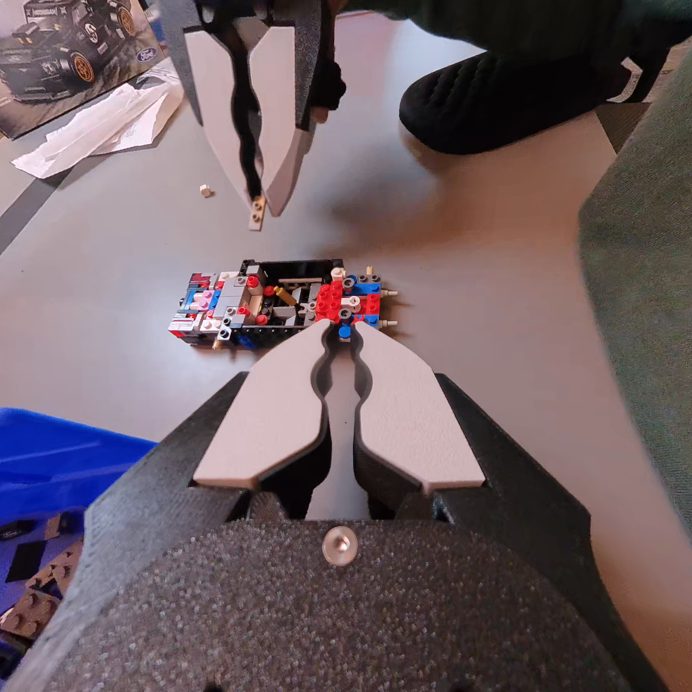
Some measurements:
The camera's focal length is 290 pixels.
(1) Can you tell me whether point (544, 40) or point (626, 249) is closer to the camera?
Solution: Point (626, 249) is nearer the lens.
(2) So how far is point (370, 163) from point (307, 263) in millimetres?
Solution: 147 mm
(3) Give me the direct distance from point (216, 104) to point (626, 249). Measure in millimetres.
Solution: Best guess: 248 mm.
